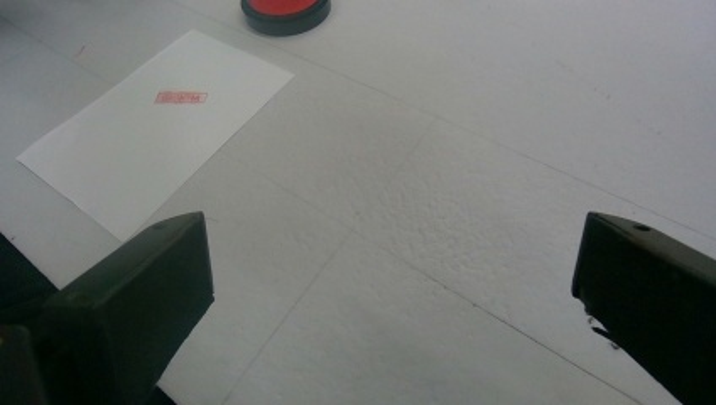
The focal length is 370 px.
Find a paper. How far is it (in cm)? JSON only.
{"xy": [117, 157], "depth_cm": 22.4}
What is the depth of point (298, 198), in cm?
20.2
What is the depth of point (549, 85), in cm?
23.5
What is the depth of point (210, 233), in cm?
19.5
